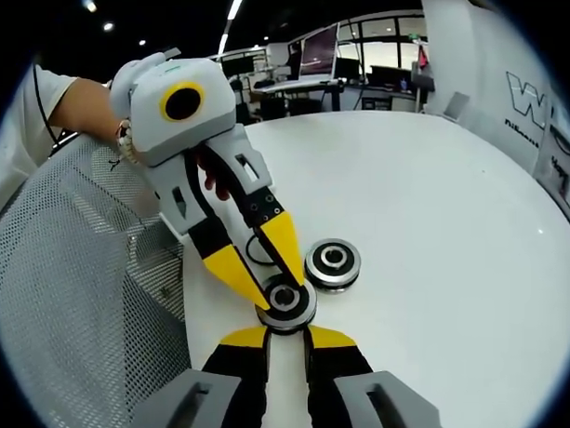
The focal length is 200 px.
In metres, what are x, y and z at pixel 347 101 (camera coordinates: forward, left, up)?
(1.763, -0.645, 1.197)

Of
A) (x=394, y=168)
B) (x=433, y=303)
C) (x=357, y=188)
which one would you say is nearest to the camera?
(x=433, y=303)

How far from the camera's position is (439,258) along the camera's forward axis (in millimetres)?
143

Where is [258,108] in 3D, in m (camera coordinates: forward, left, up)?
(3.425, 0.508, 2.068)

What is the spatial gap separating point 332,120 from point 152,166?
51.6cm

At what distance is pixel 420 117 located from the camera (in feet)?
2.07

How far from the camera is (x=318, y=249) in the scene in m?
0.15

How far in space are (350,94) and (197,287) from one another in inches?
85.77

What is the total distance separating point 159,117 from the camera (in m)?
0.09

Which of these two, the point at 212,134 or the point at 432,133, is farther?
the point at 432,133

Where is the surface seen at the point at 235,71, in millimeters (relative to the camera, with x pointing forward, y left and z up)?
(2698, 858, 2516)

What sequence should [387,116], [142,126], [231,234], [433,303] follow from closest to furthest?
[142,126] → [433,303] → [231,234] → [387,116]

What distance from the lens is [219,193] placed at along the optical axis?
0.18 metres

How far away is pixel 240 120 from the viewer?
329.3cm

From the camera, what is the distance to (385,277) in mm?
140

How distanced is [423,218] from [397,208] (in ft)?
0.11

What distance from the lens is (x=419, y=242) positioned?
16.1cm

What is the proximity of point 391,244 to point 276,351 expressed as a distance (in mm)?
137

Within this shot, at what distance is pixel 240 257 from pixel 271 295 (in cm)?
3.3

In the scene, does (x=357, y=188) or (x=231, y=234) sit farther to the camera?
(x=357, y=188)

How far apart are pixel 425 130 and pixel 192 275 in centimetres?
69.9

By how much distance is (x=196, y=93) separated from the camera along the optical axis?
0.309 ft
